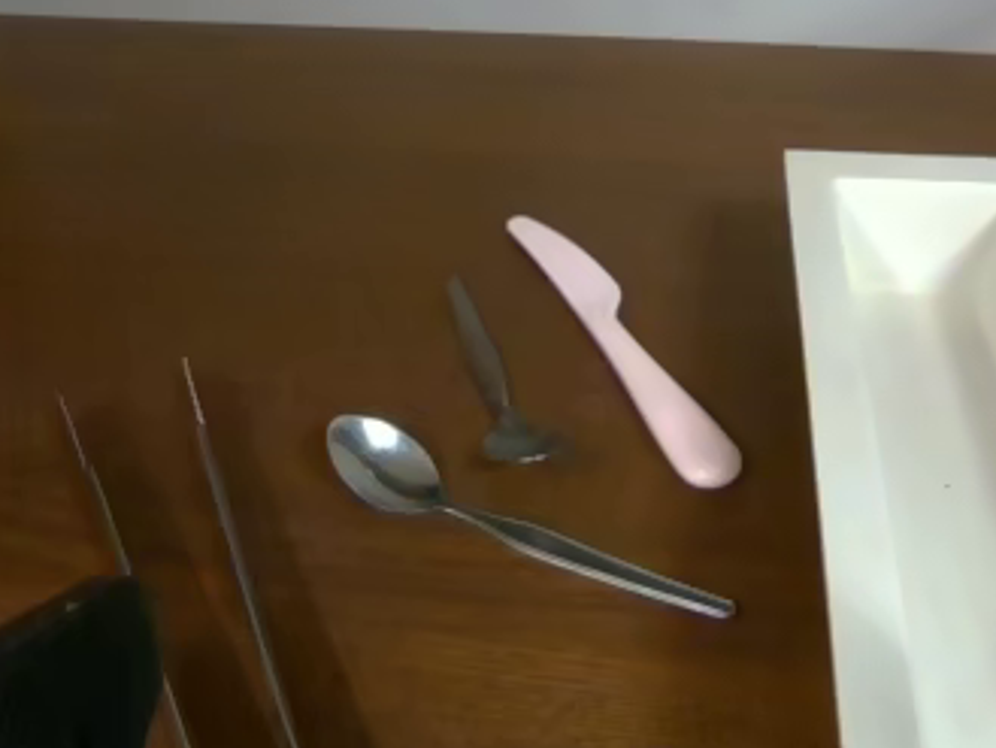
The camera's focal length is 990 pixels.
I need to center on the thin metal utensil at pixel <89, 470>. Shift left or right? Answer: left
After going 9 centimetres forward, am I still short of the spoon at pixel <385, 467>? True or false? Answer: True.
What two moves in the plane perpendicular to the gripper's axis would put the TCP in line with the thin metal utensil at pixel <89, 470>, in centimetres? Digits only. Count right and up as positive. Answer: (-18.1, -13.2)
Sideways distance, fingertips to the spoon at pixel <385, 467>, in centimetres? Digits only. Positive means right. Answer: -8.0
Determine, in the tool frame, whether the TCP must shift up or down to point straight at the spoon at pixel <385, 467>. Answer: down
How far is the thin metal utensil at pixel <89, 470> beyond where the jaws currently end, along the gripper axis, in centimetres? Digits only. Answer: 19.5
